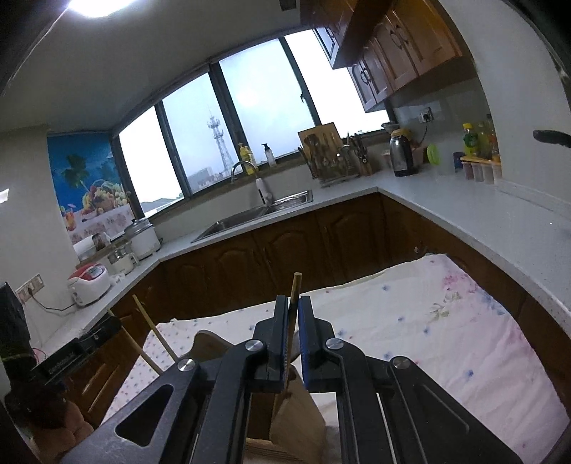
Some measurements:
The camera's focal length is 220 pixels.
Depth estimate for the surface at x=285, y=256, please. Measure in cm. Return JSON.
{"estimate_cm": 116}

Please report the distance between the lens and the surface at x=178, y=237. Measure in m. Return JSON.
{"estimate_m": 1.75}

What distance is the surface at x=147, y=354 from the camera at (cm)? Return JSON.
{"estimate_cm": 41}

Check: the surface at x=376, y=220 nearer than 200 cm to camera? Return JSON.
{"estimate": true}

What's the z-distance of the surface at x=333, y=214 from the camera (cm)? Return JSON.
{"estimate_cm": 106}

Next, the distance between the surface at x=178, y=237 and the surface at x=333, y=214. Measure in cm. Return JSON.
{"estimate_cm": 137}

